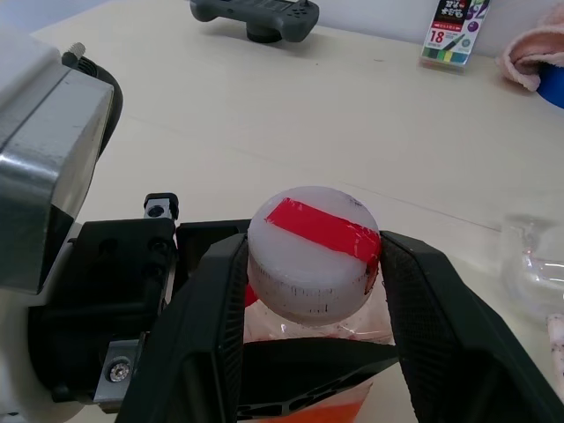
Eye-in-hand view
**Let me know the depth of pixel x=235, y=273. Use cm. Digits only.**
7.8

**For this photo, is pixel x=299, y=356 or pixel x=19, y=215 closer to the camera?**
pixel x=19, y=215

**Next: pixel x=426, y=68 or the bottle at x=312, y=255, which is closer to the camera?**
bottle at x=312, y=255

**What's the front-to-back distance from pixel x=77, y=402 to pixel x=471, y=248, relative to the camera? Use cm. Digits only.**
18.3

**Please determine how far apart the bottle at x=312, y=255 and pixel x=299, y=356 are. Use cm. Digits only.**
3.3

